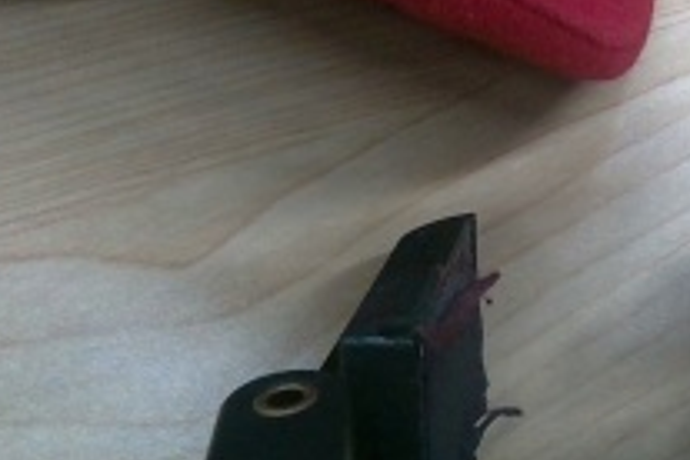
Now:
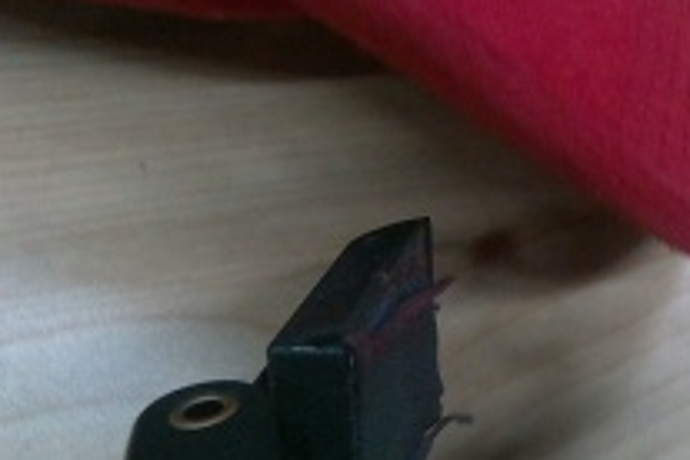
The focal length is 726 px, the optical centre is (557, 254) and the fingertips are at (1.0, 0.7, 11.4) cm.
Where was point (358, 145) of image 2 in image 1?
[212, 45]
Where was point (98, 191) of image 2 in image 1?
out of view
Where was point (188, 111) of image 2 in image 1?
[22, 37]
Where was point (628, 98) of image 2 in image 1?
out of view
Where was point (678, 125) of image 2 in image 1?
out of view
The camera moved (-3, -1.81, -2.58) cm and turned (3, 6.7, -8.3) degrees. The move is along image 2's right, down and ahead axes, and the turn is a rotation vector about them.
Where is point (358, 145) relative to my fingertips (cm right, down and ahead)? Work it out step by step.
Match in image 1: (212, 45)
Lens distortion: small
With the camera's turn undone = (212, 45) rotated by (-3, -6.7, 8.3) degrees = (142, 18)
Disparity in x = 142 - 358 = -216 px
Pixels from centre = 142 - 557 = -415 px
Depth = (focal length * move right - pixels from centre * move ahead) / disparity = (726 * (-3) - (-415) * (-2.58)) / (-216) = (-2178 - 1070.7) / (-216) = -3248.7 / (-216) = 15.0 cm
Right of the camera = (x - centre x) * depth / focal length = (358 - 557) * 15.0 / 726 = -4.1 cm
Down from the camera = (y - centre y) * depth / focal length = (145 - 254) * 15.0 / 726 = -2.3 cm
From the fingertips = (right, down, depth) - fingertips = (-4.1, -2.3, 15.0) - (1.0, 0.7, 11.4) = (-5.1, -3.0, 3.6) cm
Between the fingers? no
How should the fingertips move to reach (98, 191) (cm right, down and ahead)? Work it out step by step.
Match in image 1: out of view, so can't triangulate
Estimated depth ≈ 13.4 cm
Right of the camera = (x - centre x) * depth / focal length = (98 - 557) * 13.4 / 726 = -8.5 cm
Down from the camera = (y - centre y) * depth / focal length = (191 - 254) * 13.4 / 726 = -1.2 cm
From the fingertips = (right, down, depth) - fingertips = (-8.5, -1.2, 13.4) - (1.0, 0.7, 11.4) = (-9.5, -1.9, 2.0) cm
Between the fingers? no
